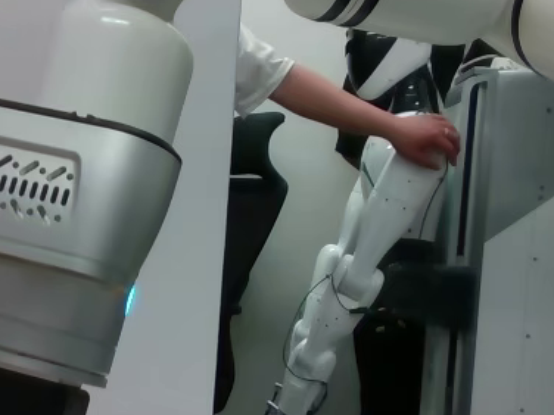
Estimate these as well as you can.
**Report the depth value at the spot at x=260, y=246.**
232 cm

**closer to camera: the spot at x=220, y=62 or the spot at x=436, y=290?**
the spot at x=220, y=62

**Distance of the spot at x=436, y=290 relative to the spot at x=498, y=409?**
29 cm

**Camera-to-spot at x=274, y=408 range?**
201 cm

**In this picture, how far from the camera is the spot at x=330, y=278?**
196 cm

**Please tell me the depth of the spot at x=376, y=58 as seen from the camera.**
206 cm

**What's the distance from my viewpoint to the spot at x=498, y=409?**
199 cm

